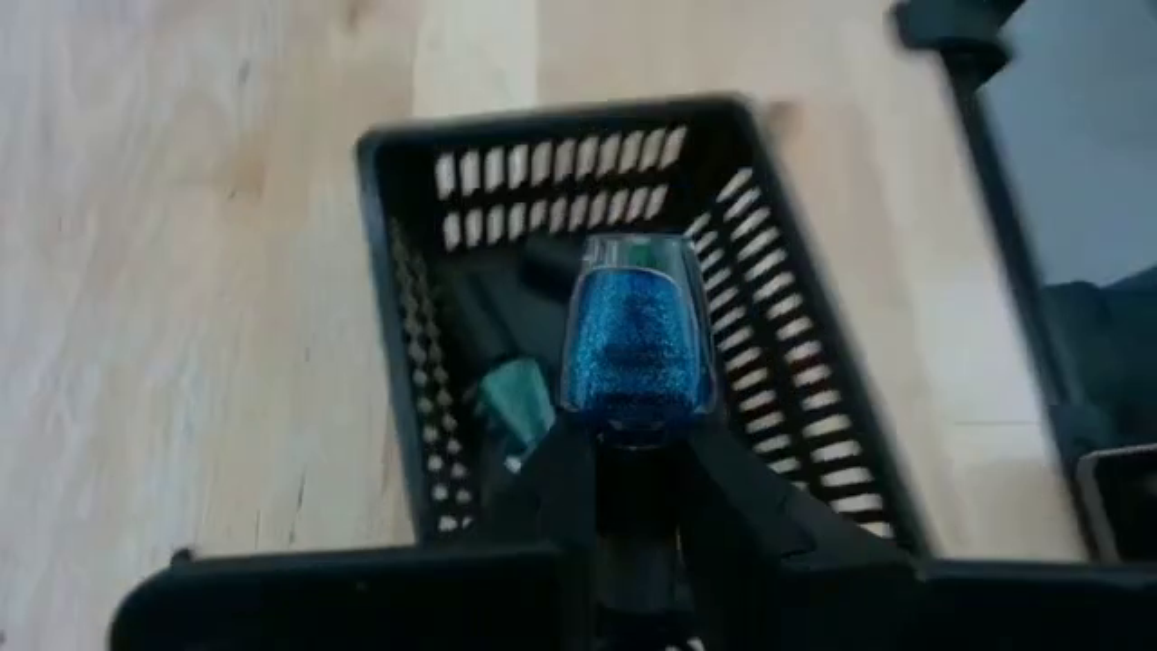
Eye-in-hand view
The span of the blue glitter nail polish bottle from edge to edge is 2 centimeters.
Tip to tip, the blue glitter nail polish bottle measures about 3 centimeters.
Measured point to point, the black slotted basket @ x=407, y=326 and the blue glitter nail polish bottle @ x=631, y=340 are 7 centimeters apart.
